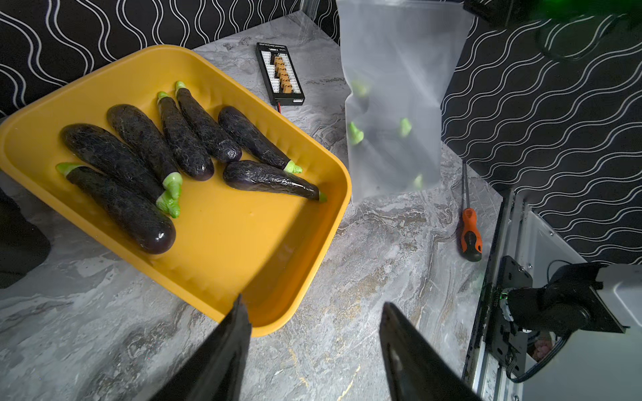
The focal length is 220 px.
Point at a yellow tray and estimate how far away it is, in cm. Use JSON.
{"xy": [252, 243], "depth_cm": 32.2}
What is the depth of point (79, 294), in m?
0.24
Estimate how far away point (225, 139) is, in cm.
32.6
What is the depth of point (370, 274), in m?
0.36
